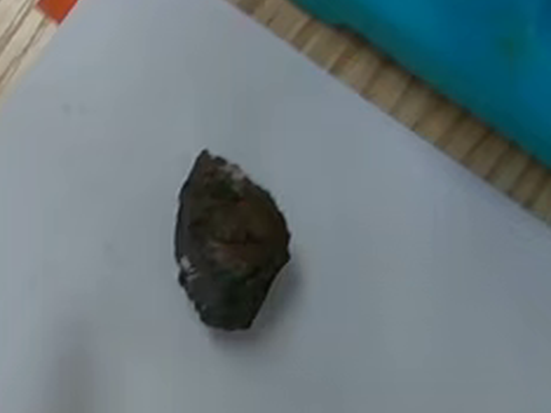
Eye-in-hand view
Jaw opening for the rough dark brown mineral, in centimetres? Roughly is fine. 2
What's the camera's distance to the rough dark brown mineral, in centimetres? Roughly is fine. 14
